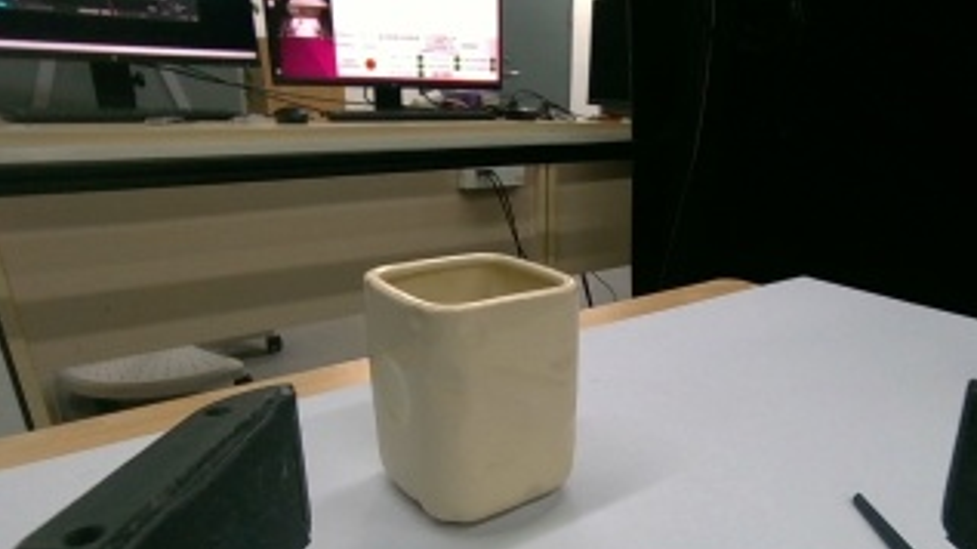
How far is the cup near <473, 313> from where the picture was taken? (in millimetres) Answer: Approx. 268 mm.
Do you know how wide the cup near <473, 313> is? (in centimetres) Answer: Approx. 9 cm.
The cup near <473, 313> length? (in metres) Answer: Approx. 0.13 m.
